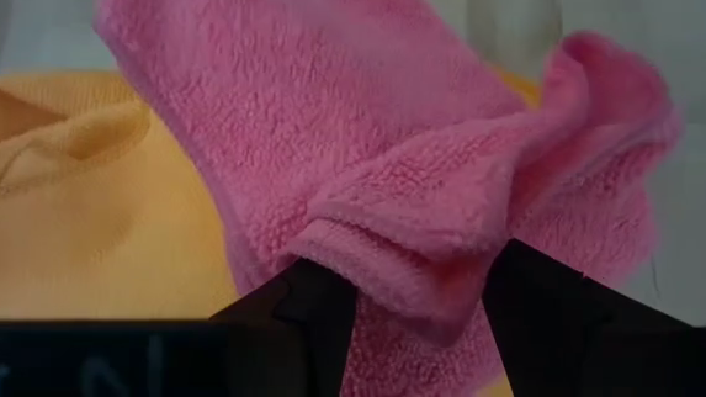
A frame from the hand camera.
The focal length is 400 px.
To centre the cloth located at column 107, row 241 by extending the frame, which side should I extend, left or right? left
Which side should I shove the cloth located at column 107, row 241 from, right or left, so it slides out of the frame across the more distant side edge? left
